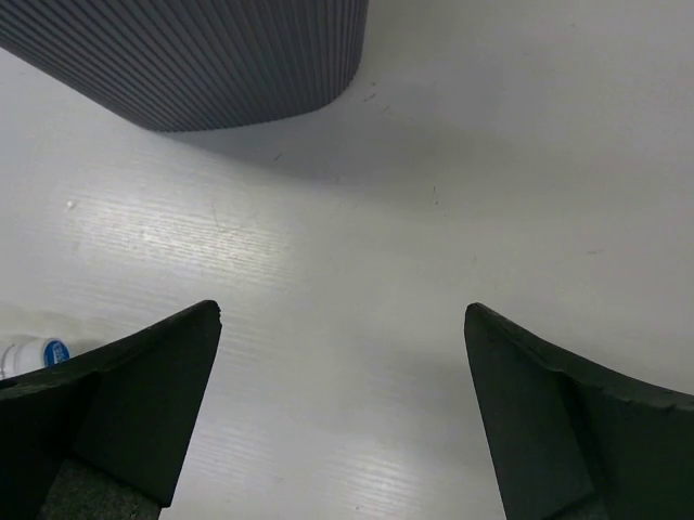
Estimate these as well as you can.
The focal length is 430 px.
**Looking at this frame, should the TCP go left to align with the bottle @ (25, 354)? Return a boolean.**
True

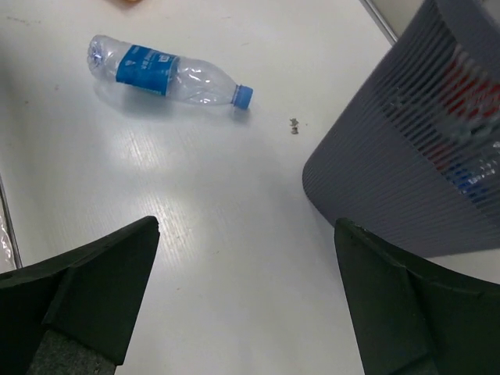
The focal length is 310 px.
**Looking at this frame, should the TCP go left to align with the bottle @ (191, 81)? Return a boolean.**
True

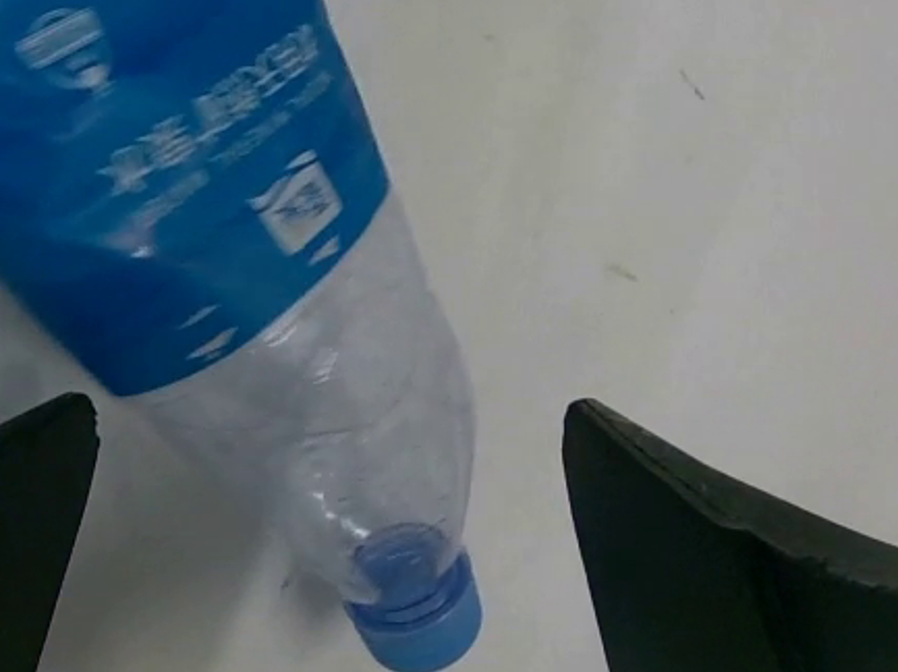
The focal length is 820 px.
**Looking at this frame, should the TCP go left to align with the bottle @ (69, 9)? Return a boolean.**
True

